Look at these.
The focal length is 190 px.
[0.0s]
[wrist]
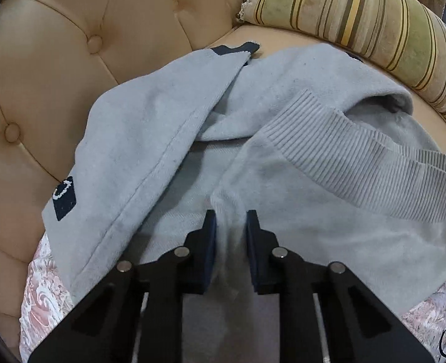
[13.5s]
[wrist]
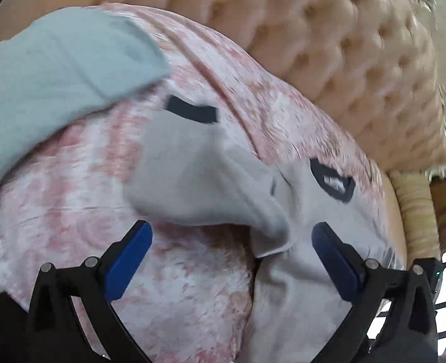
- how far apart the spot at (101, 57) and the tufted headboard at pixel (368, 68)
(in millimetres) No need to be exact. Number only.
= 613
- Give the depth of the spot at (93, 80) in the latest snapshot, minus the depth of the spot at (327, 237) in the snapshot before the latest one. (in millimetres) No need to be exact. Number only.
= 25
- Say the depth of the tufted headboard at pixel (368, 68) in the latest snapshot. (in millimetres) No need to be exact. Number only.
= 352
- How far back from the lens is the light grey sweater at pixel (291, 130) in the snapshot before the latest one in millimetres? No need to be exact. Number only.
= 125
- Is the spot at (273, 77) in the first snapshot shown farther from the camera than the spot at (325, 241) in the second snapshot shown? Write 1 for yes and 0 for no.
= 1
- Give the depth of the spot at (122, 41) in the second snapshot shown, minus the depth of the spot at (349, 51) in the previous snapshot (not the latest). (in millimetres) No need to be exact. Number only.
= -45
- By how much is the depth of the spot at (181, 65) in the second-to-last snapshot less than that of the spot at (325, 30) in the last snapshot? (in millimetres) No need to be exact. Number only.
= 157
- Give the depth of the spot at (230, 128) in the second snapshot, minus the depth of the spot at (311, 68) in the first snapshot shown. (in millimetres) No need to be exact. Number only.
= 113
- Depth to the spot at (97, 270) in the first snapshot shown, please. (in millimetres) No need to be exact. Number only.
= 89
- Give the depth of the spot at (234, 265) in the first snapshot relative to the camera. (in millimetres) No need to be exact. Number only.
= 101
